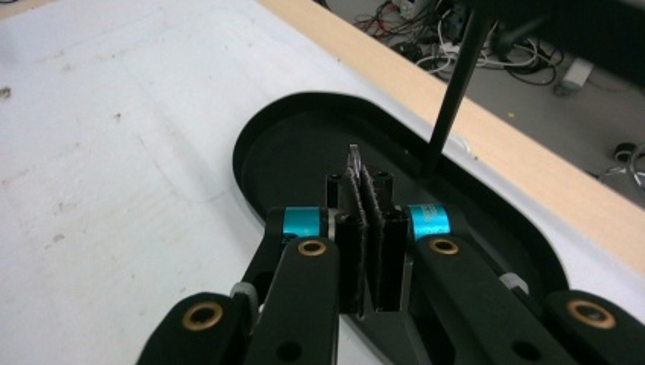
The distance between the lens and point (101, 241) is 28.3 centimeters.
Point (171, 43) lies at a distance from point (216, 82) of about 11.0 centimeters.
Point (143, 209) has a depth from the camera of 30.0 centimeters.
